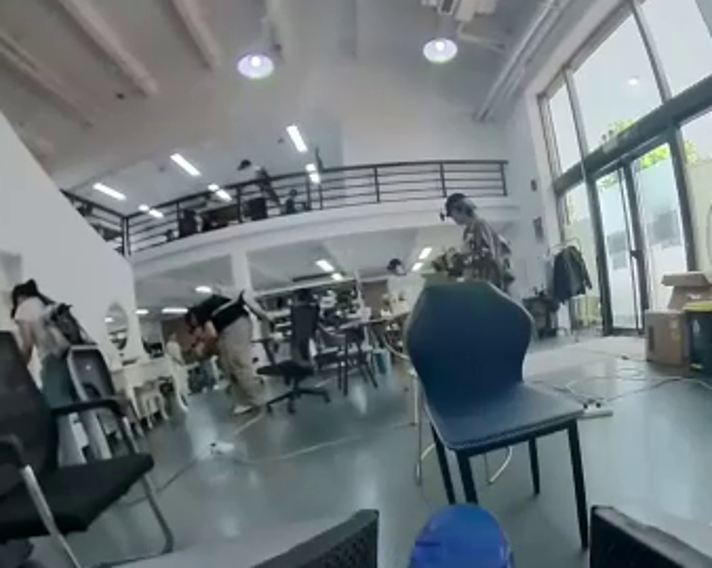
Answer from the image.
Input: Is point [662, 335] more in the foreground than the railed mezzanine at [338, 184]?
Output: Yes
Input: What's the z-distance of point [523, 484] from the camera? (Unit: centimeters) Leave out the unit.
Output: 94.7
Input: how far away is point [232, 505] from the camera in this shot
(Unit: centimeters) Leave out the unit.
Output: 141.0
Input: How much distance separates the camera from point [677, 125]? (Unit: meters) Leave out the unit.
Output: 2.256
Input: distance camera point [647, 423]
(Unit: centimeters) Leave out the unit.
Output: 104.8
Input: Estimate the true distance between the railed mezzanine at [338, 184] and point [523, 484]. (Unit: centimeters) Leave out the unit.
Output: 630.1
